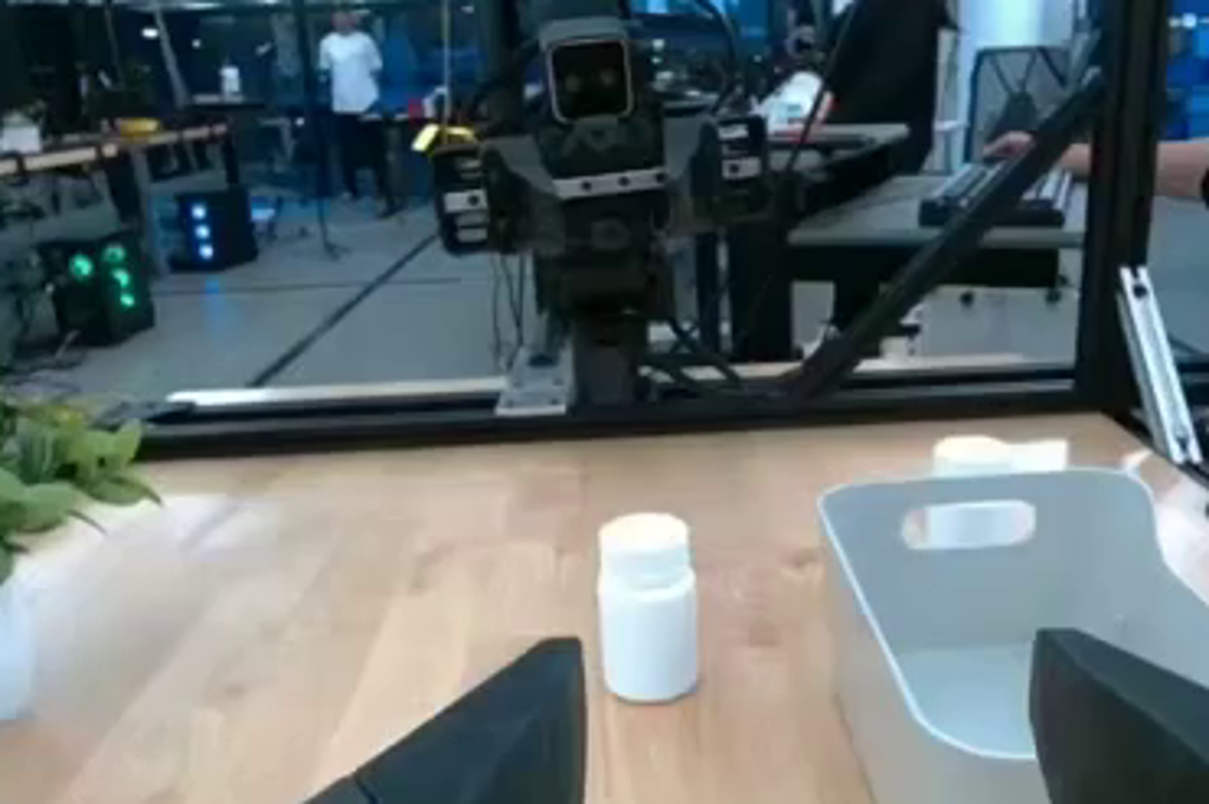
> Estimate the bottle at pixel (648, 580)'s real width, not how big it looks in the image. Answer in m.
Approx. 0.038 m
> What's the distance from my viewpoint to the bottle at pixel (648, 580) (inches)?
Approx. 16.5 in
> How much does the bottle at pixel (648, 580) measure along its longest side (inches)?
Approx. 3.1 in
